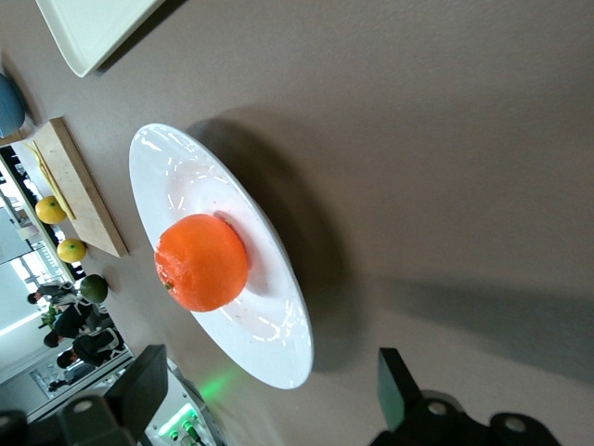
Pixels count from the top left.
The spot at (x=579, y=347) or the spot at (x=83, y=41), farther from camera?
Of the spot at (x=579, y=347) and the spot at (x=83, y=41), the one with the larger depth is the spot at (x=83, y=41).

How much distance separates the camera from the spot at (x=559, y=171)? In inches, please.
The estimated depth of the spot at (x=559, y=171) from the camera is 4.5 in.

How far off is the spot at (x=248, y=280) from whoever took this picture? In inches, please.
The spot at (x=248, y=280) has a depth from the camera of 12.1 in.

What's the as-the-crow-flies distance from the spot at (x=559, y=171) to the spot at (x=363, y=347)? In inches, please.
The distance of the spot at (x=559, y=171) from the spot at (x=363, y=347) is about 6.4 in.

How far away from the viewer does the spot at (x=339, y=271) sit? In inches, please.
In this image, the depth of the spot at (x=339, y=271) is roughly 8.7 in.

Please tell me the depth of the spot at (x=363, y=347) as seen from the camera. In inches, please.
Seen from the camera, the spot at (x=363, y=347) lies at a depth of 9.4 in.

Estimate the distance from the camera to the spot at (x=190, y=373). In inches, please.
Looking through the camera, the spot at (x=190, y=373) is about 27.6 in away.

Straight-line distance, the spot at (x=190, y=373) to the spot at (x=248, y=280)? In inches, please.
From the spot at (x=190, y=373) to the spot at (x=248, y=280) it is 19.5 in.

